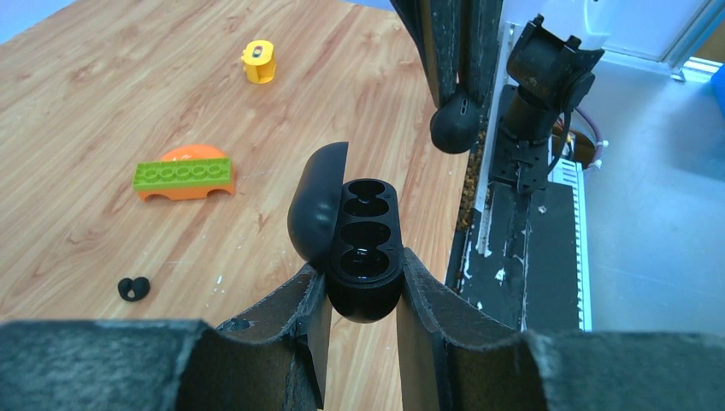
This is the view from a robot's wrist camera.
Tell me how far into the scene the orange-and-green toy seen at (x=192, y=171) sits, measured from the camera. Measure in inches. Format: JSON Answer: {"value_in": 15}
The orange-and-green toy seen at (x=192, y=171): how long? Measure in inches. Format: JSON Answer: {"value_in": 4}
